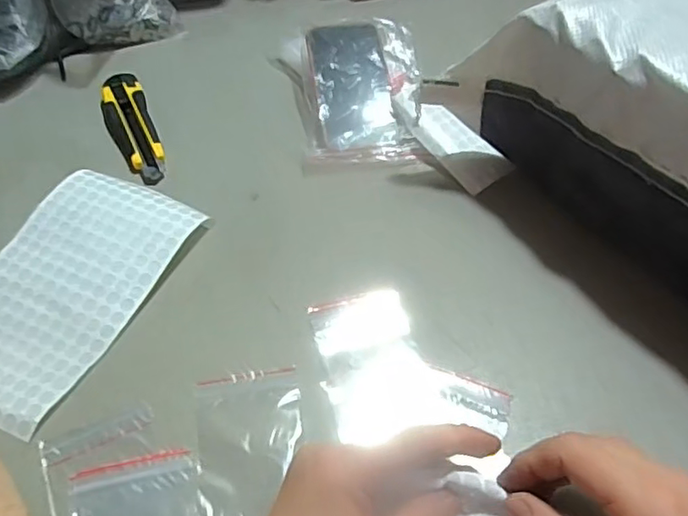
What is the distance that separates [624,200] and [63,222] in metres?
0.430

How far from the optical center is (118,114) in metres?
0.566

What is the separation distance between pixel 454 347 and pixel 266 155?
257mm

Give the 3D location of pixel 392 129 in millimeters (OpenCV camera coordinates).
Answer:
(45, -119, 547)

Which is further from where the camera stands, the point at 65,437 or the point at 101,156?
the point at 101,156

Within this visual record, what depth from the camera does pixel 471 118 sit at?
49.7cm

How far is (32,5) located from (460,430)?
585 mm

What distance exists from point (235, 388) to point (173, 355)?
5.2cm

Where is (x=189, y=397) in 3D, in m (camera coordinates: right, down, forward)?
(-0.102, 0.092, 0.388)

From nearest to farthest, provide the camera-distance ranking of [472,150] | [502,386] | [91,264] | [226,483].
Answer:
[226,483] → [502,386] → [91,264] → [472,150]

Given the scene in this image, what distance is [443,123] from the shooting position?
0.550 meters

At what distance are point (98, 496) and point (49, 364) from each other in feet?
0.347

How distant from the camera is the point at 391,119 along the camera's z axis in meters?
0.550

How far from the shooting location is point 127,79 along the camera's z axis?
0.589 meters

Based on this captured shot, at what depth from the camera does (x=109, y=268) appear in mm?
443

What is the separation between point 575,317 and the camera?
42.9 cm

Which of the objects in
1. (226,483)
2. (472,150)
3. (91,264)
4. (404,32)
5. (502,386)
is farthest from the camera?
(404,32)

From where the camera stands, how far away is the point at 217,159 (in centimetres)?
54.4

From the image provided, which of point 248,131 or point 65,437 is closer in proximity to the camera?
point 65,437

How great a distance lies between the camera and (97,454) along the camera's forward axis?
36.6 cm

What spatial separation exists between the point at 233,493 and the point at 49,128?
405 millimetres

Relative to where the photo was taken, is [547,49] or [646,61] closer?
[646,61]

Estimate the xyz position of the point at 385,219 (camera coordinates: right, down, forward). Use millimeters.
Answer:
(35, -33, 498)
